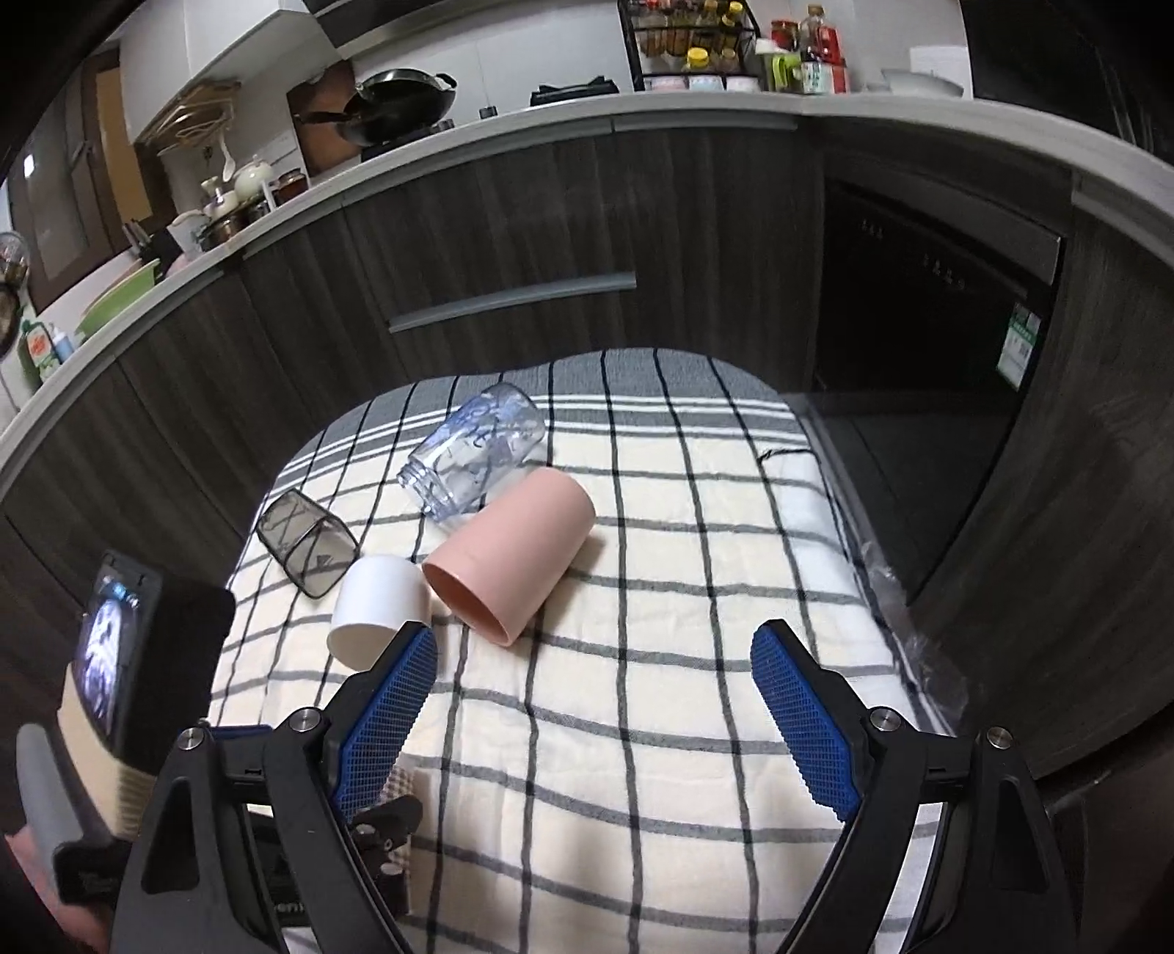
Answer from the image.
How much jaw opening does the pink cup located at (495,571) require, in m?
0.066 m
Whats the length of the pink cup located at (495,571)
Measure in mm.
123 mm
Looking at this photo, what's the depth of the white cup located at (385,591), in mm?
257 mm
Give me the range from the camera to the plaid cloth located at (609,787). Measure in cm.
21.3 cm
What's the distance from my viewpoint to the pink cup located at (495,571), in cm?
25.1 cm
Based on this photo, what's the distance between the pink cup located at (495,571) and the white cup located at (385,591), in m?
0.075 m
